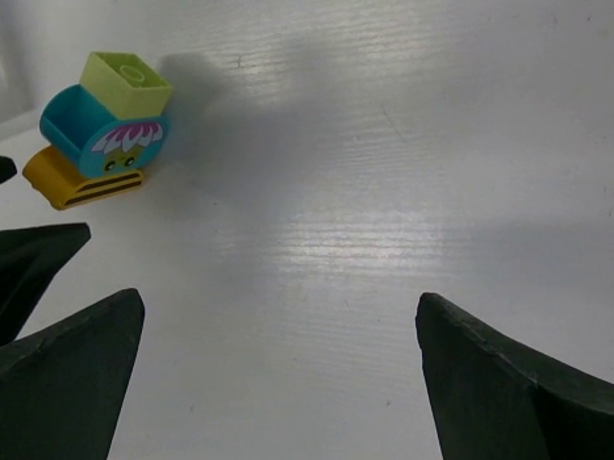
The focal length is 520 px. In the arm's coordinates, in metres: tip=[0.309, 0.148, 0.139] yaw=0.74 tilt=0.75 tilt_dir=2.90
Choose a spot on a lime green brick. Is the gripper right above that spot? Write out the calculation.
Lime green brick: pixel (120, 80)
Spot straight below the gripper: (402, 216)
Error right in the image ≈ -0.128 m
Error up in the image ≈ 0.066 m
Image right, in the arm's axes = (cos(yaw), sin(yaw)) = (cos(0.74), sin(0.74)) = (0.738, 0.674)
Image up, in the arm's axes = (-sin(yaw), cos(yaw)) = (-0.674, 0.738)
Move = error right × image right + error up × image up = -0.128 × (0.738, 0.674) + 0.066 × (-0.674, 0.738) = (-0.139, -0.038) m
Target = tip + move = (0.309, 0.148) + (-0.139, -0.038) = (0.170, 0.110) m
Length of the move = √((-0.139)² + (-0.038)²) = 0.144 m
Lined up (within 0.02 m)? 0.144 ≥ 0.02, so no
